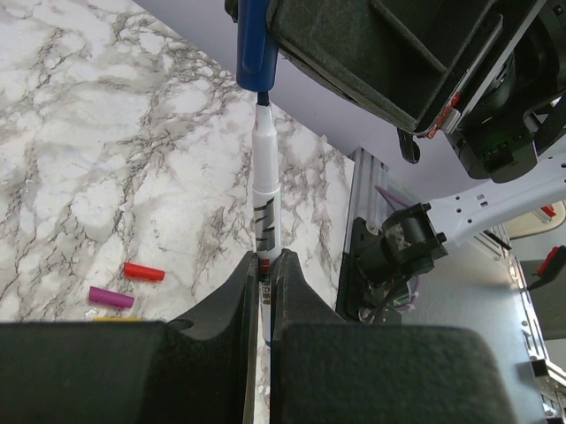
Operator: Given 0.2 m, is the blue cap seen at (257, 44) nearer the camera than that? True or false?
Robot: True.
Operator: Given 0.08 m, is the white-grey pen seen at (265, 185) nearer the camera than that? True or false?
Robot: False.
Operator: Given 1 m, is pixel (237, 230) nearer the camera than that? True or false?
Robot: True.
Operator: Given 0.2 m, is pixel (136, 310) nearer the camera than that? True or false?
Robot: False.
Operator: Given 0.31 m, is pixel (543, 57) nearer the camera than that? True or false?
Robot: True.
Operator: Given 1.2 m, is pixel (127, 73) nearer the camera than that? True or false?
Robot: True.
